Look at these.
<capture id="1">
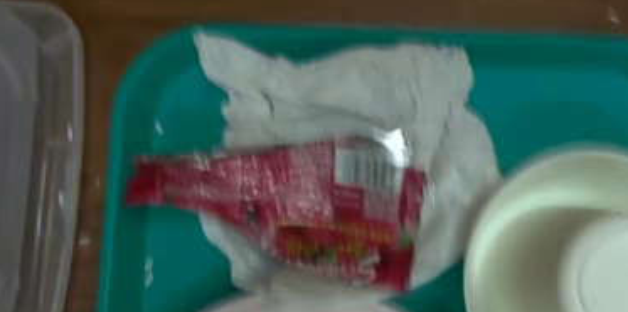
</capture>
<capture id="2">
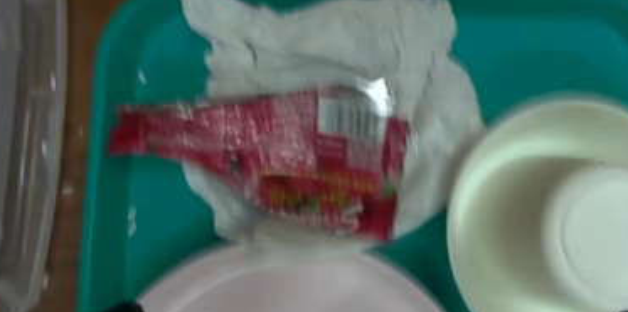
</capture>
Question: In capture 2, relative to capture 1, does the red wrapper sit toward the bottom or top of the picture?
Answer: top

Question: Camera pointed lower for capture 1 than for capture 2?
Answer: no

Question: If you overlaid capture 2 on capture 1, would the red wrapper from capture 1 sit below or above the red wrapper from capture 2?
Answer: below

